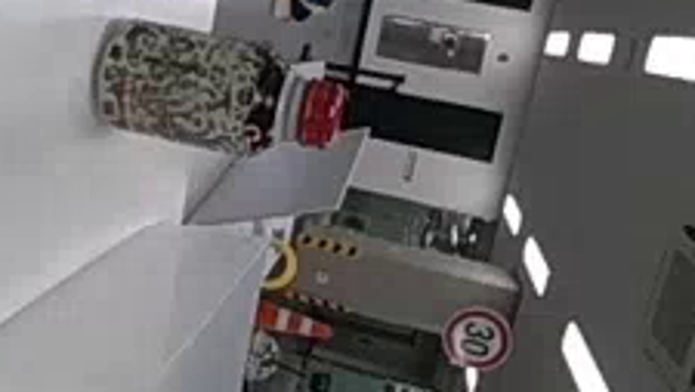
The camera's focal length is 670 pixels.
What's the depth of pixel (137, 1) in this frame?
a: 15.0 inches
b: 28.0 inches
a
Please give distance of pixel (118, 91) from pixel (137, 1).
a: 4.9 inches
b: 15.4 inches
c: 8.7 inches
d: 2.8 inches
d
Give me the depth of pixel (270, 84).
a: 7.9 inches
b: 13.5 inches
b
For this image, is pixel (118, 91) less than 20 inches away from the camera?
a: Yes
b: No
a
